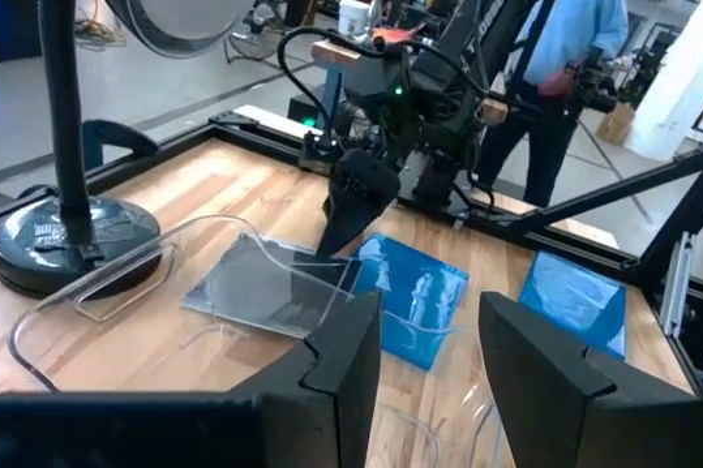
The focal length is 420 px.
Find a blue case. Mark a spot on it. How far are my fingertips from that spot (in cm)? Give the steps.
Where the fingertips would meet: at (440, 312), depth ≈ 11.0 cm
Blue case: at (578, 297), depth ≈ 58.4 cm
Forward = object depth − fingertip depth = 58.4 − 11.0 = 47.4 cm
Right of the fingertips ≈ 23.6 cm
Down from the fingertips ≈ 6.2 cm
Total distance = √(forward² + right² + down²) = √(47.4² + 23.6² + 6.2²) = 53.3 cm
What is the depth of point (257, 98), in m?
3.46
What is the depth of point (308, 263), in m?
0.49
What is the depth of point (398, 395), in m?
0.37
